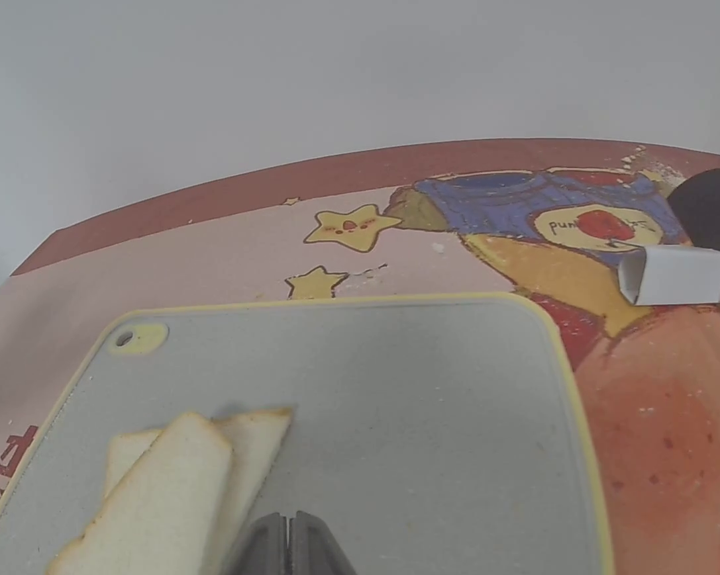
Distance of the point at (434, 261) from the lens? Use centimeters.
That's 19.4 cm.
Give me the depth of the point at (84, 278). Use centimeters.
25.9 cm.
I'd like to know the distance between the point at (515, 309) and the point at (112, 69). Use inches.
Just about 17.5 in.
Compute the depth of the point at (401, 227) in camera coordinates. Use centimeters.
Somewhere near 22.6 cm.
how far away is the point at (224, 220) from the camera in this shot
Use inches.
11.1 in from the camera.
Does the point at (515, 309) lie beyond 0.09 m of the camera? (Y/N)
Y
